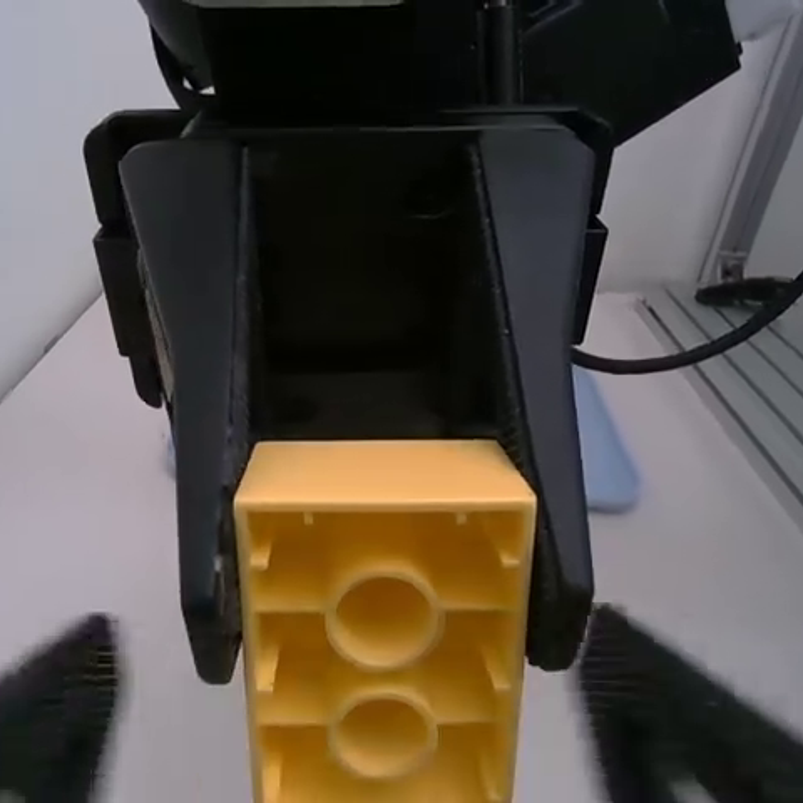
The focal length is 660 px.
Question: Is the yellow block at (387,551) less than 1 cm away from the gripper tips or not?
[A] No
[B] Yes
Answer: A

